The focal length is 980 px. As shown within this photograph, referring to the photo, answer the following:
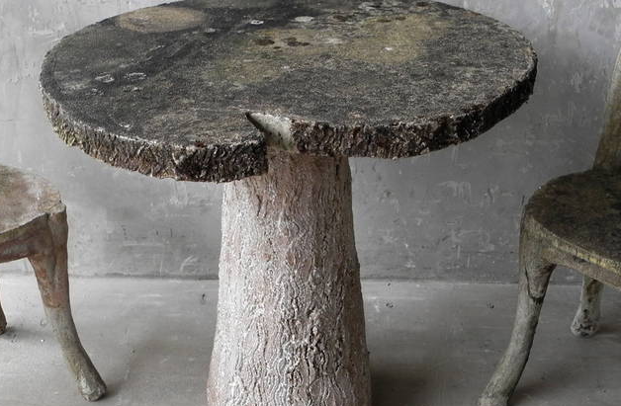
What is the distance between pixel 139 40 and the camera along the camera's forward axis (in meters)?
2.13

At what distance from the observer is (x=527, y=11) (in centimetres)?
271

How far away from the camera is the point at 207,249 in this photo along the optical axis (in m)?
3.07

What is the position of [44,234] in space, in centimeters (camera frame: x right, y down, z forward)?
(-61, 7, 226)

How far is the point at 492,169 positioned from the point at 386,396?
0.80 metres

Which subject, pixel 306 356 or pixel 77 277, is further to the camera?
pixel 77 277

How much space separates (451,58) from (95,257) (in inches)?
60.2

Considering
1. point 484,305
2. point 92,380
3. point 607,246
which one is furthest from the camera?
point 484,305

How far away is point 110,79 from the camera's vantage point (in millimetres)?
1927

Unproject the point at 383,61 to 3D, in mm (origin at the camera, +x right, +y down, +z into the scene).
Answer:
(146, -285, 1975)

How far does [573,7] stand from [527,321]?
35.7 inches

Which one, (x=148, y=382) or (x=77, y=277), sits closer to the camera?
(x=148, y=382)

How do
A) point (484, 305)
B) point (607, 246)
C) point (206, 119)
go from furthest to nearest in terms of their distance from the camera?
point (484, 305), point (607, 246), point (206, 119)

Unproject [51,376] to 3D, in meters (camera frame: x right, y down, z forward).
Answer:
(-0.69, 0.47, 2.62)

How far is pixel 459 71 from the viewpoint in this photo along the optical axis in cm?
193

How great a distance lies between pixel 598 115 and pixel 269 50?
1.22 m

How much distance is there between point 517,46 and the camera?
2076mm

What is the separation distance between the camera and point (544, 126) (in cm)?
286

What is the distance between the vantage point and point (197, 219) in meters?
3.03

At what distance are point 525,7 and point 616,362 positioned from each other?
1007mm

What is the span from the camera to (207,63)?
199 cm

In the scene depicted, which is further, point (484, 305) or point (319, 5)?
point (484, 305)

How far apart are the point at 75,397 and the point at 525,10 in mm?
1601
